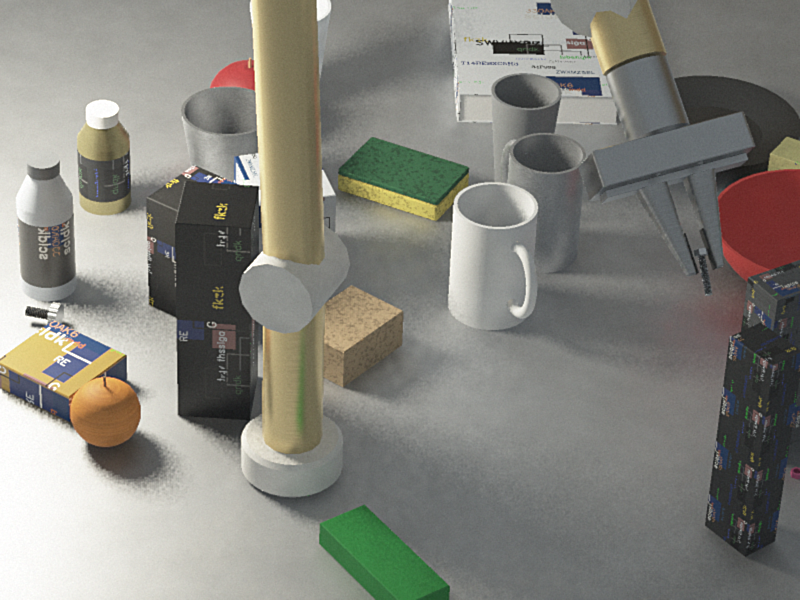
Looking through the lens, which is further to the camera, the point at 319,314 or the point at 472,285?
the point at 472,285

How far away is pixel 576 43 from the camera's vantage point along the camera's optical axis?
2.852 meters

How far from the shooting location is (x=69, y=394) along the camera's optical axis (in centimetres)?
235.0

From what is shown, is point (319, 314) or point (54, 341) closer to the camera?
point (319, 314)

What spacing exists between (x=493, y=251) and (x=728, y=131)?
0.439 m

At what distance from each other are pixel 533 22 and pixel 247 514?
2.678 feet

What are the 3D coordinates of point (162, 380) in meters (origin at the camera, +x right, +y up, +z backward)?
(-0.209, -0.071, -2.416)

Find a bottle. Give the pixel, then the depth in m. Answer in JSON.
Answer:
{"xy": [104, 161], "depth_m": 2.587}

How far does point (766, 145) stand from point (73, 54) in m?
0.724

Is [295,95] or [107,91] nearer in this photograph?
[295,95]

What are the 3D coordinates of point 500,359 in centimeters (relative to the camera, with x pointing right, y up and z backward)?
(9.0, -5.3, -245.9)

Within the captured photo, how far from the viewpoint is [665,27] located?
2.953m

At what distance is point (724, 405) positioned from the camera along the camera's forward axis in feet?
7.226

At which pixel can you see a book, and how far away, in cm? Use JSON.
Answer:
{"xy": [524, 47], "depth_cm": 284.2}

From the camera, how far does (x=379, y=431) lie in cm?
236.8

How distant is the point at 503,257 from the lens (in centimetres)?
244.8

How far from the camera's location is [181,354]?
233.6 cm

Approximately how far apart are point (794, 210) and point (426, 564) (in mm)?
633

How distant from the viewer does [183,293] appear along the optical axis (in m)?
2.299
